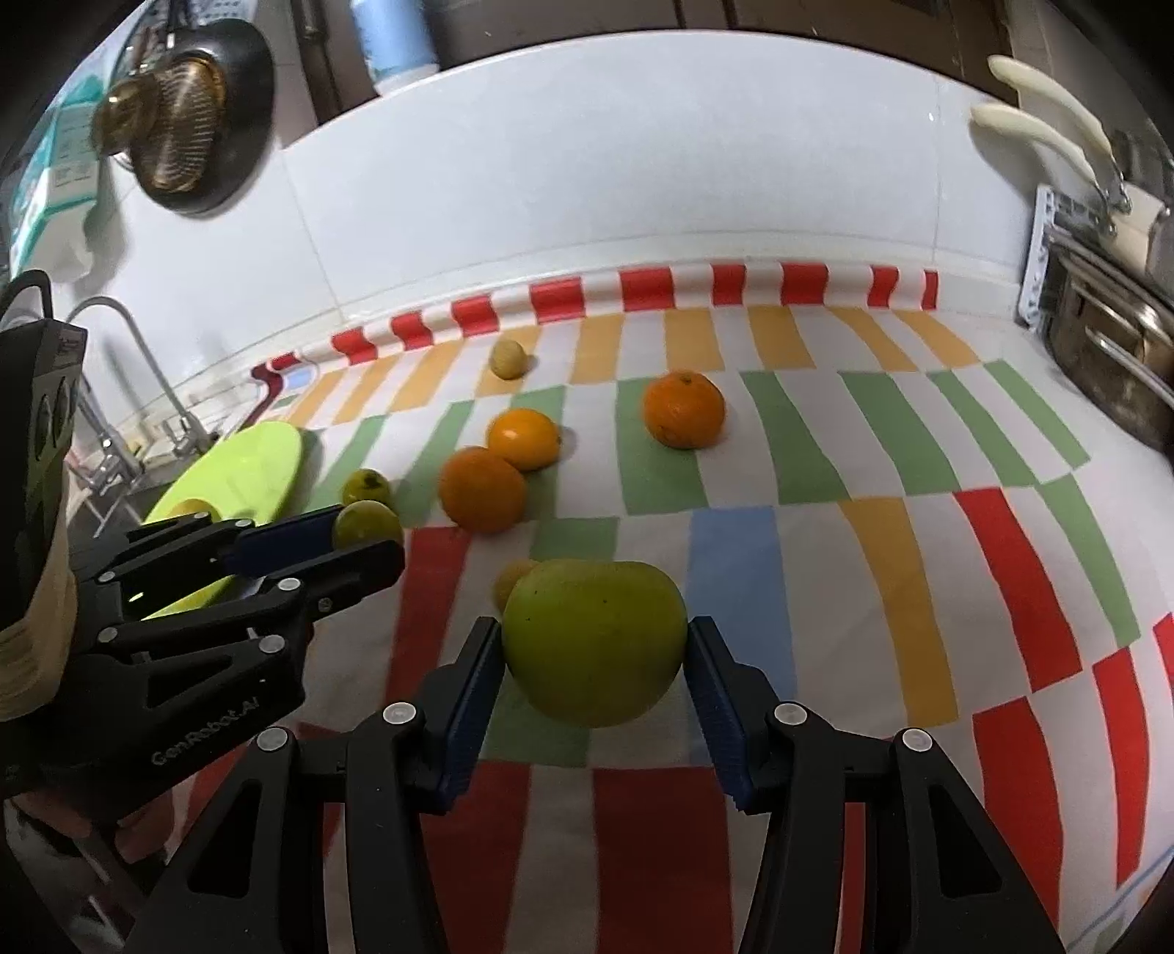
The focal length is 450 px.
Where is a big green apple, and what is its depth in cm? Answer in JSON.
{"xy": [595, 643], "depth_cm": 9.9}
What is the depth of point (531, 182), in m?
0.296
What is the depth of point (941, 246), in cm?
28.2
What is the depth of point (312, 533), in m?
0.148
